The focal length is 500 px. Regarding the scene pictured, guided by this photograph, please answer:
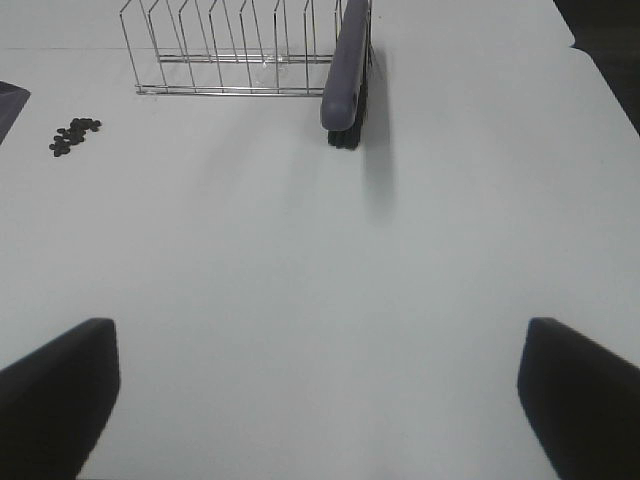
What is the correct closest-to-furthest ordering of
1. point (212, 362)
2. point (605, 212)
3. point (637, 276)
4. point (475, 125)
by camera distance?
1. point (212, 362)
2. point (637, 276)
3. point (605, 212)
4. point (475, 125)

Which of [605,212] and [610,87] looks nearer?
[605,212]

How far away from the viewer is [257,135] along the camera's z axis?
593 mm

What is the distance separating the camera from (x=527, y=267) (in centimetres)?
44.0

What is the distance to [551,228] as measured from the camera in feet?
1.55

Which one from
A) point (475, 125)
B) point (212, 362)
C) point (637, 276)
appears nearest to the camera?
point (212, 362)

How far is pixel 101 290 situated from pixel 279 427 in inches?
8.03

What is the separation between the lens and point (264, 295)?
1.407 feet

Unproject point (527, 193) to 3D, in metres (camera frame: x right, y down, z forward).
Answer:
(0.208, -0.029, 0.505)

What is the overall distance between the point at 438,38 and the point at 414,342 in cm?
51.2

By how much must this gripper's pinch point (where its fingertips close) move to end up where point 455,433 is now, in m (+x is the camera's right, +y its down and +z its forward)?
(0.091, 0.111, 0.221)

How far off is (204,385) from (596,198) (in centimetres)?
40.5

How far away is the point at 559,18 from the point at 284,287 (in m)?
0.63

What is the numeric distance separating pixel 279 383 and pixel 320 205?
0.19 m

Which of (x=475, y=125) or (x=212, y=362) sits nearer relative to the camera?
(x=212, y=362)

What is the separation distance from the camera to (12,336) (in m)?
0.41

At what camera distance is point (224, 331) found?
405 millimetres

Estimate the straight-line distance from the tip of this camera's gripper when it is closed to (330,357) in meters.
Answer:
0.27

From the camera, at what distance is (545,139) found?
1.856 ft

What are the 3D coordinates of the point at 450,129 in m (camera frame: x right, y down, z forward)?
(0.152, -0.109, 0.586)

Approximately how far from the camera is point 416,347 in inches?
15.27

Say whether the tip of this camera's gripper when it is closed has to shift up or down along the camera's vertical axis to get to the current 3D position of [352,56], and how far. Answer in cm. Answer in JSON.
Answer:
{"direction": "up", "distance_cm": 18.6}

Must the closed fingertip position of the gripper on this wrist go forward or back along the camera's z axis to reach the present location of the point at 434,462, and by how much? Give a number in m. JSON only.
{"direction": "forward", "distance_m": 0.207}

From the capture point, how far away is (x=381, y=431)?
0.34 metres

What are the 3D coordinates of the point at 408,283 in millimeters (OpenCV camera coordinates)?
(76, 52, 432)

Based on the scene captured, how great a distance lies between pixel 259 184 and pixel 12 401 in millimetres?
456

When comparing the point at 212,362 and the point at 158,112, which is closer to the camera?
the point at 212,362
